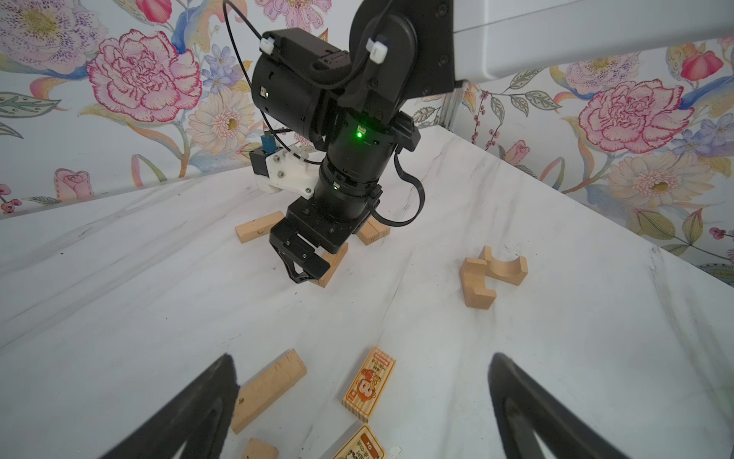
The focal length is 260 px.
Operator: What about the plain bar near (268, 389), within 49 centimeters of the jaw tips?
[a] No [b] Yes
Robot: b
